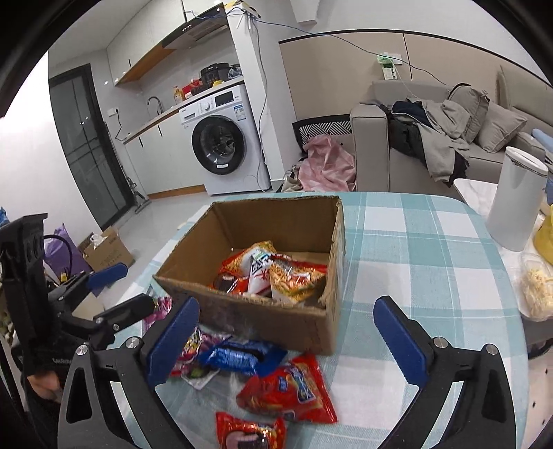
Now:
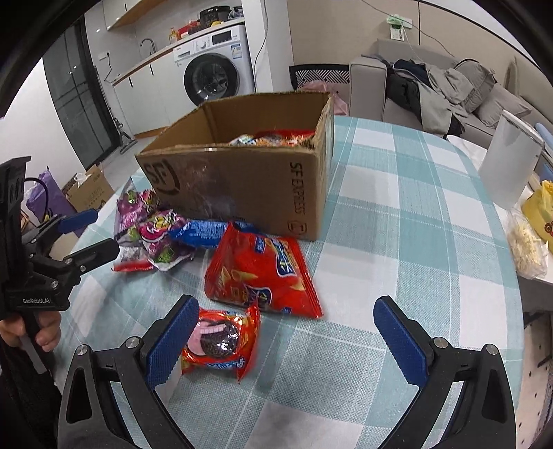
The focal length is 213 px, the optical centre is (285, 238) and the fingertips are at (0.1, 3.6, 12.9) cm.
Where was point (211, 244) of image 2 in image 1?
[239, 370]
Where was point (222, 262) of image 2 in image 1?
[252, 394]
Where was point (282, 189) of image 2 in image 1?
[298, 329]
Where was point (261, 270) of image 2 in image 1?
[285, 401]
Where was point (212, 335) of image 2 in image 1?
[247, 443]
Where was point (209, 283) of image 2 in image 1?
[241, 399]
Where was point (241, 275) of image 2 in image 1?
[269, 406]
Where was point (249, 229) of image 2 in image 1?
[271, 353]
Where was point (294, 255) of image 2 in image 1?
[312, 377]
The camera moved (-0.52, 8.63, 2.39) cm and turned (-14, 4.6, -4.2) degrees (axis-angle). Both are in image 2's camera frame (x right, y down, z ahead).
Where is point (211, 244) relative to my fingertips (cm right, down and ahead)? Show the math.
In image 1: (239, 370)
Lens distortion: too large to triangulate
Estimated depth ~ 20.3 cm
Right of the camera ~ -7.4 cm
Down from the camera ~ 0.6 cm
From the fingertips = (right, down, depth) - fingertips = (-7.4, 0.6, 20.3) - (0.1, 3.6, 12.9) = (-7.5, -3.0, 7.4) cm
Is that point where the fingertips would close? no
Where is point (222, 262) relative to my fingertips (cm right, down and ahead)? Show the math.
In image 1: (252, 394)
Lens distortion: too large to triangulate
Estimated depth ~ 17.0 cm
Right of the camera ~ -5.2 cm
Down from the camera ~ 2.0 cm
From the fingertips = (right, down, depth) - fingertips = (-5.2, 2.0, 17.0) - (0.1, 3.6, 12.9) = (-5.3, -1.6, 4.1) cm
Is that point where the fingertips would close? no
